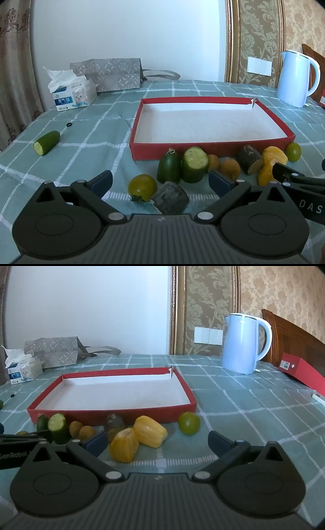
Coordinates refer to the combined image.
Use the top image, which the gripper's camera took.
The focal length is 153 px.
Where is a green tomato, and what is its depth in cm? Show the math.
Pixel: (142, 188)
Edge pixels: (128, 191), (157, 185)
Size in the image = sqrt((157 - 128)^2 + (191 - 185)^2) = 30 px
Real size: about 3.4 cm
Distance from the camera = focal length * real size / size in the image = 153 * 3.4 / 30 = 17.3 cm
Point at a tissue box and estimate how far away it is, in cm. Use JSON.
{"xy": [74, 93], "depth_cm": 41.1}
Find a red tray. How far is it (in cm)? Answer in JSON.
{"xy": [211, 146], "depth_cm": 21.5}
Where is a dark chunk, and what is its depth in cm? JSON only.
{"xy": [170, 200], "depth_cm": 14.1}
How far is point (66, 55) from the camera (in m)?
0.731
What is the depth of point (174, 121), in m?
0.332
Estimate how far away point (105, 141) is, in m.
0.284
